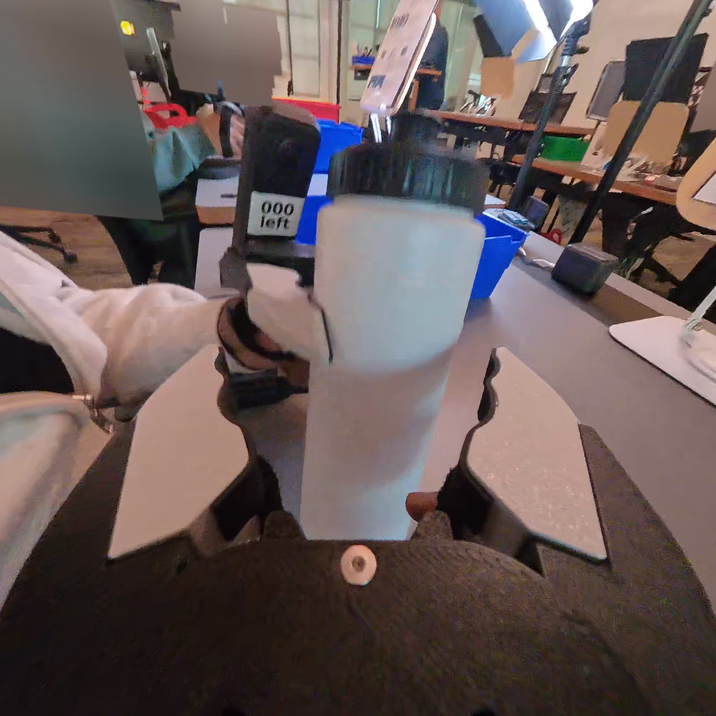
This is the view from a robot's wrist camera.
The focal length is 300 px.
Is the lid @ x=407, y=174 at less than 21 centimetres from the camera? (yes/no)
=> yes
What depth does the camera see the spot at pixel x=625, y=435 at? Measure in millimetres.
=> It's about 294 millimetres away.
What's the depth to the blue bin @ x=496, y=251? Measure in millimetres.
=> Its depth is about 407 millimetres.
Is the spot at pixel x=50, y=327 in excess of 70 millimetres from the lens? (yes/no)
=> yes
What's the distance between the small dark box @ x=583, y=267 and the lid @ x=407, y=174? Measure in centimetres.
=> Looks like 54.7 centimetres.
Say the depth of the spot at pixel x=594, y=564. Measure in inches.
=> Roughly 2.1 inches from the viewpoint.
